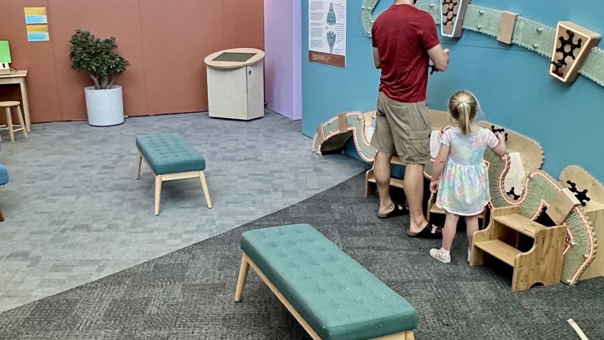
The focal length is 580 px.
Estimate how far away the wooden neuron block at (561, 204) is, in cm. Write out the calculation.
Endpoints: (573, 193), (550, 219)
Actual size: about 20.3 cm
Size in the image = sqrt((573 - 550)^2 + (219 - 193)^2) = 35 px
Distance = focal length * actual size / size in the image = 580 * 20.3 / 35 = 336.4 cm
